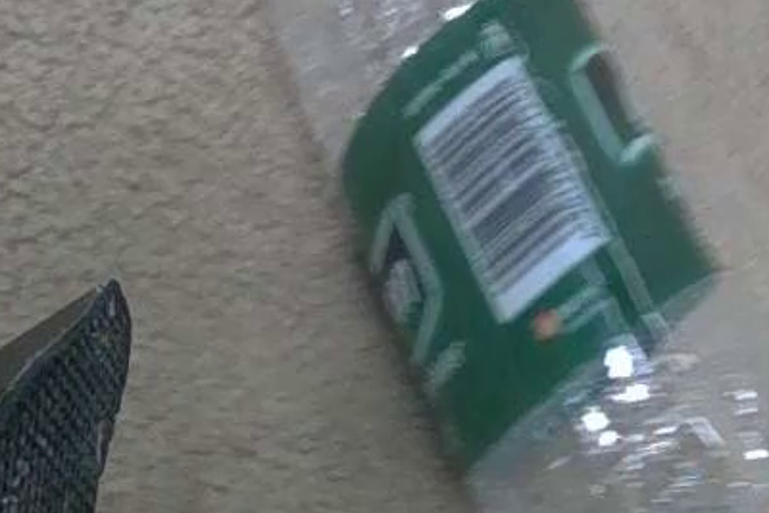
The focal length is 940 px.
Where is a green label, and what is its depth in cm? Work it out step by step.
Position in the image: (527, 243)
Edge pixels: (375, 283), (655, 142)
Size in the image = √((655 − 375)² + (283 − 142)²) = 313 px
Actual size ≈ 5.7 cm
Depth = focal length × actual size / size in the image = 940 × 5.7 / 313 = 17.1 cm
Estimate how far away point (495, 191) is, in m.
0.169
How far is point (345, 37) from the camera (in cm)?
19.1
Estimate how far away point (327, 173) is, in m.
0.208
